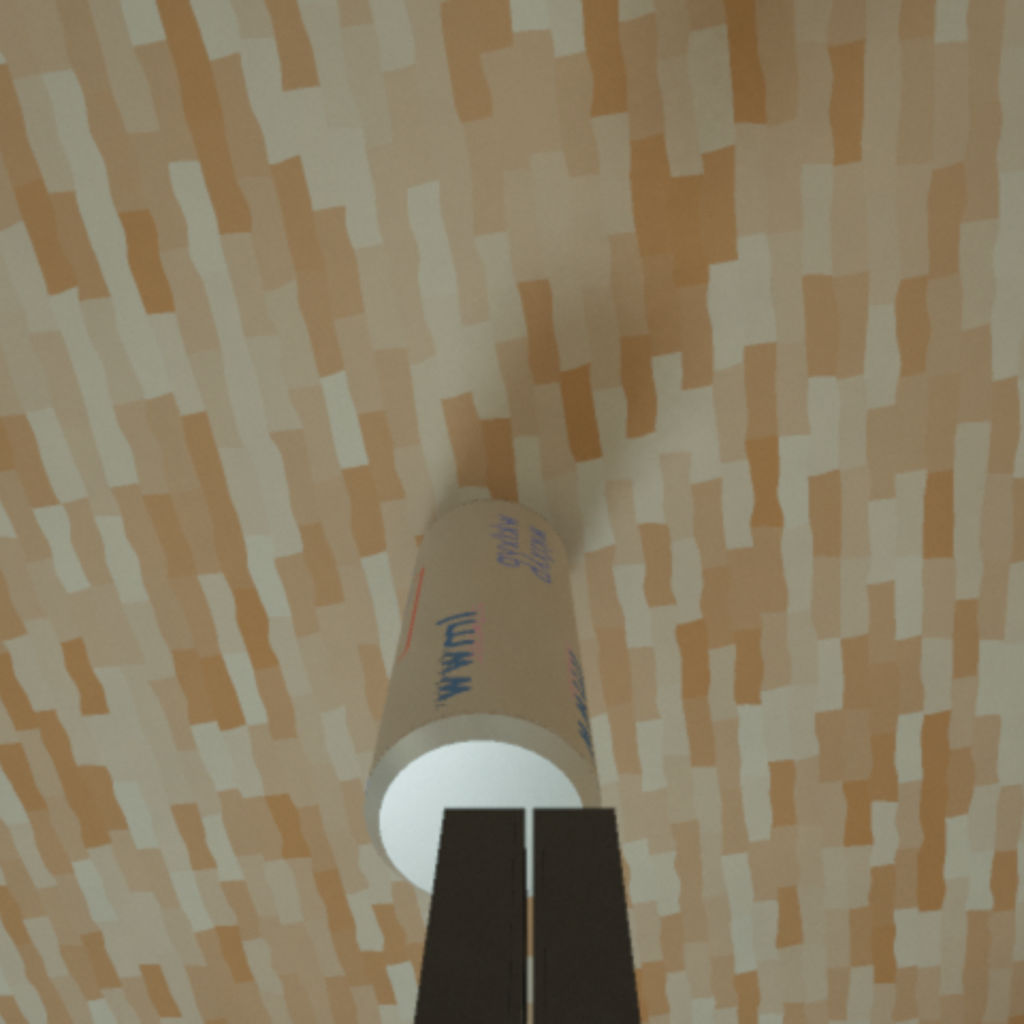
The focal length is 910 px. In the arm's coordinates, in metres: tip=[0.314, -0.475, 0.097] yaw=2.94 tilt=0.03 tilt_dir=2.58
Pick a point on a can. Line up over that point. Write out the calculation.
Can: pixel (481, 688)
Where the gripper would land: (517, 470)
Gap right in the image: about -0.010 m
Gap up in the image: about -0.008 m
Image right, in the arm's axes = (cos(yaw), sin(yaw)) = (cos(2.94), sin(2.94)) = (-0.980, 0.200)
Image up, in the arm's axes = (-sin(yaw), cos(yaw)) = (-0.200, -0.980)
Move = gap right * image right + gap up * image up = -0.010 * (-0.980, 0.200) + (-0.008) * (-0.200, -0.980) = (0.011, 0.006) m
Goal = tip + move = (0.314, -0.475) + (0.011, 0.006) = (0.325, -0.469) m
Length of the move = sqrt(0.011^2 + 0.006^2) = 0.013 m
Lined up before moving (within 0.02 m)? 0.013 < 0.02, so yes
